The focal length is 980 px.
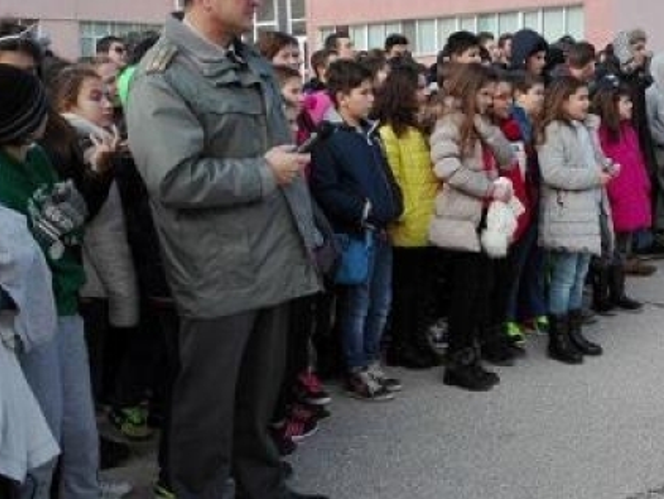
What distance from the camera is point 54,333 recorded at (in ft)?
9.83

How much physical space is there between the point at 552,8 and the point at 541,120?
74.7 feet

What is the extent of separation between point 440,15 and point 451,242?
27307 mm

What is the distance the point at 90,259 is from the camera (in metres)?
4.13

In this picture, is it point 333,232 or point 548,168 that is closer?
point 333,232

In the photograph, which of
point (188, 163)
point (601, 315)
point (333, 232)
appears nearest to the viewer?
point (188, 163)

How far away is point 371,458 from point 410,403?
80cm

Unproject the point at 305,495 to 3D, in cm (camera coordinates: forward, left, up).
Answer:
(409, 11, -102)

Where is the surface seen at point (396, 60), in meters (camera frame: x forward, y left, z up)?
(6.71, -0.45, 1.30)

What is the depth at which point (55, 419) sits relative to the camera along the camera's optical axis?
130 inches

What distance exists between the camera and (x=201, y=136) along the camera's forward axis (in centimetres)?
331

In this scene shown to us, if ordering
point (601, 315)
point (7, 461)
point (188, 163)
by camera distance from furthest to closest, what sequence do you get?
point (601, 315)
point (188, 163)
point (7, 461)

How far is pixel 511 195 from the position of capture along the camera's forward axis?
222 inches

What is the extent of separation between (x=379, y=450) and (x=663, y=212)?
18.1 ft

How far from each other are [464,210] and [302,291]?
2.21m

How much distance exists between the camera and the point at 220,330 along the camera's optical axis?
3.44 metres

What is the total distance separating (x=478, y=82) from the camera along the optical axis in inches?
220

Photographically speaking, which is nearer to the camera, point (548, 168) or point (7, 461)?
point (7, 461)

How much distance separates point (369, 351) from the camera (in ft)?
18.3

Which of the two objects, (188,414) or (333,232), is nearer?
(188,414)

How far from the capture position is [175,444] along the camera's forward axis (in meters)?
3.49

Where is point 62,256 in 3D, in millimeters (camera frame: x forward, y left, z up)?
(3448, 930, -24)

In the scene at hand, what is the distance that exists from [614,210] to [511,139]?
1.55 meters
